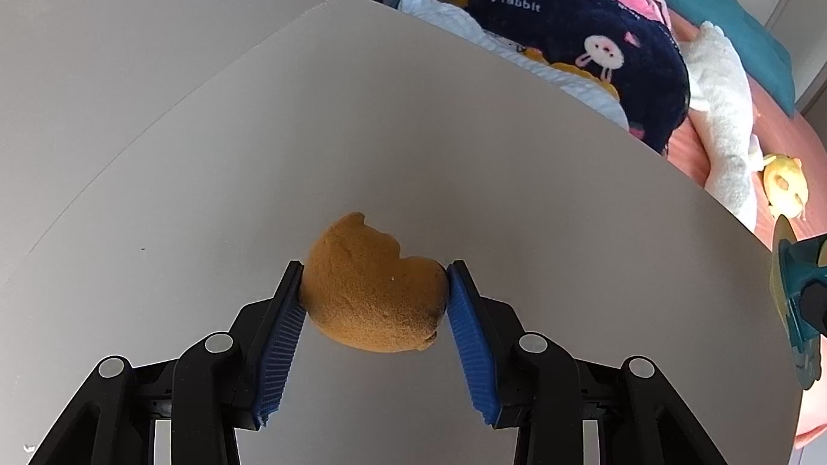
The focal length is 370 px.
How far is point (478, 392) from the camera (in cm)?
7.5
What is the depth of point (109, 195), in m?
0.148
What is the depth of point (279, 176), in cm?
16.3
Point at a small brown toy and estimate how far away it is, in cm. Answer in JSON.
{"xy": [378, 301], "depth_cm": 9.4}
